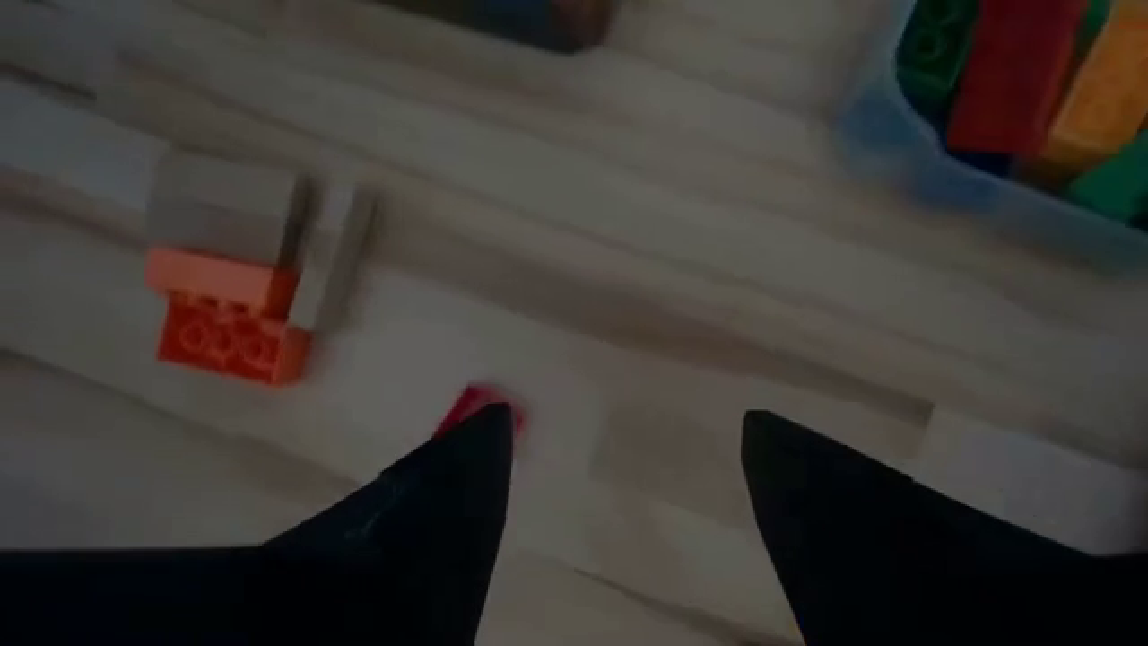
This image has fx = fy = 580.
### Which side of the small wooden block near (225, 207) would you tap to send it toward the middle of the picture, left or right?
left

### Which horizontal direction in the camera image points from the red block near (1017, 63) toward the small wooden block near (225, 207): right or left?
left

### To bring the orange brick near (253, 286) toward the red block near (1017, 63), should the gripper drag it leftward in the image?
no

